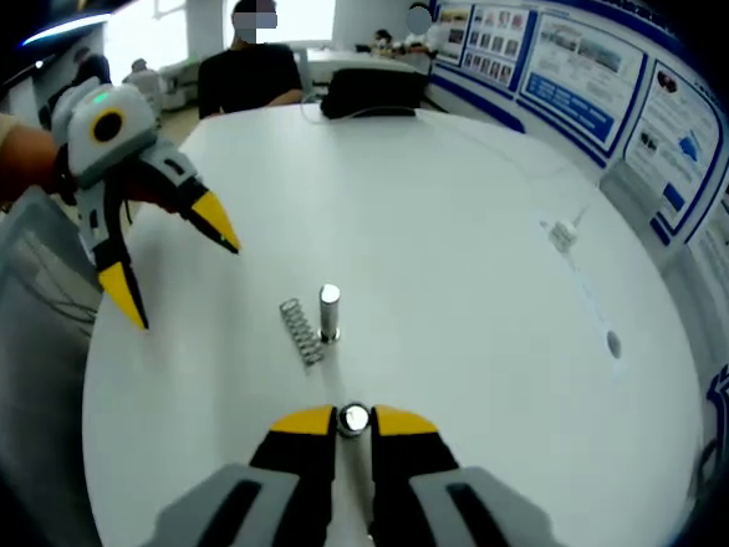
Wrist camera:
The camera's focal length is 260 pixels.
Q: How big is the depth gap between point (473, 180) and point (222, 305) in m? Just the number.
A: 0.18
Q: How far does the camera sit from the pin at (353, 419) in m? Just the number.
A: 0.11
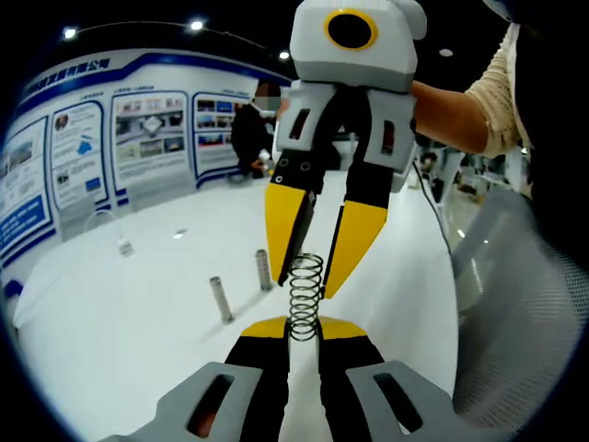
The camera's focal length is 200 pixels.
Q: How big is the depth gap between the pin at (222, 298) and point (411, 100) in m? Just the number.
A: 0.10
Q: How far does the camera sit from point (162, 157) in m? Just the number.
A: 1.66
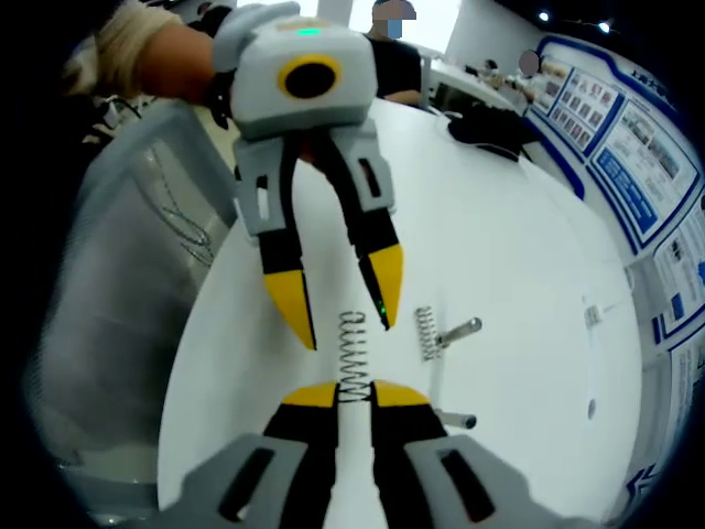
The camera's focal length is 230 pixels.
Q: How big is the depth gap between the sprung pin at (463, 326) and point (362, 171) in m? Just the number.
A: 0.04
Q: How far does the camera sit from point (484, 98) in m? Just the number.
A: 1.25
